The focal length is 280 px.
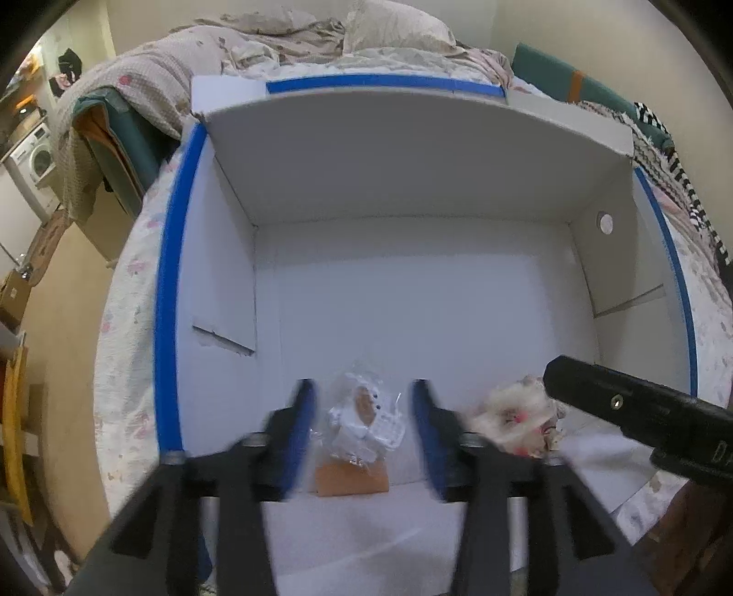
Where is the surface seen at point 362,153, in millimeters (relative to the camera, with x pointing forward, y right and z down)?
(158, -1, -99)

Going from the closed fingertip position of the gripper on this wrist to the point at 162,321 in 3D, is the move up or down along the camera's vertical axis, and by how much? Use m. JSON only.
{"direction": "up", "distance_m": 0.031}

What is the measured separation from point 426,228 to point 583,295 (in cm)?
18.0

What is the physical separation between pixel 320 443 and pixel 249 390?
0.201 feet

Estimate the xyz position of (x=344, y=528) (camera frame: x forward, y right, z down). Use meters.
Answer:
(0.156, -0.013, 0.153)

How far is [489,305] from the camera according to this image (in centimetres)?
21.6

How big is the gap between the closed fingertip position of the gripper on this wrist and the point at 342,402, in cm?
6.6

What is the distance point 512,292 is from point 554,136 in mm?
136

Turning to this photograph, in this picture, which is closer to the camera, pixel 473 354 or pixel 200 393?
pixel 200 393

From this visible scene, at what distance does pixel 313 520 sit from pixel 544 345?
0.765 feet

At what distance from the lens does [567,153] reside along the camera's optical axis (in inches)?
5.72

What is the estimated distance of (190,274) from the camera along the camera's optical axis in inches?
4.23

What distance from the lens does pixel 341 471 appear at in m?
0.17

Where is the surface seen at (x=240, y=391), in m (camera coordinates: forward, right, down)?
(0.158, -0.076, 0.049)

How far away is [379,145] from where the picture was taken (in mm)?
152

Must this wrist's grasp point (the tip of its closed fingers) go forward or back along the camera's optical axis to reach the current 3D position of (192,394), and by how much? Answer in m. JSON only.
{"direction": "back", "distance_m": 0.033}

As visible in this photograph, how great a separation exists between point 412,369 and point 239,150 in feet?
0.61

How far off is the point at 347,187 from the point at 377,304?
0.09 meters

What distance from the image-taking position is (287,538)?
0.485 feet

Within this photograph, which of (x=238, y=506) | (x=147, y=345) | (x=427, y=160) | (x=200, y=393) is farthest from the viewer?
(x=147, y=345)

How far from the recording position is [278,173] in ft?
0.54

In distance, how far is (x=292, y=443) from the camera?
8.1 centimetres

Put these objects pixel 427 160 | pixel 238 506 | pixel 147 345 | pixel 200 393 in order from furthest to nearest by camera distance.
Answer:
pixel 147 345 → pixel 427 160 → pixel 200 393 → pixel 238 506

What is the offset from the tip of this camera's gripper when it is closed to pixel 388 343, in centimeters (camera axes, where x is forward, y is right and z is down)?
(7.4, 1.8, -1.2)

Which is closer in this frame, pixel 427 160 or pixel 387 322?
pixel 427 160

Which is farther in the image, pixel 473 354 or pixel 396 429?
pixel 473 354

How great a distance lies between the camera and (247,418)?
0.528 ft
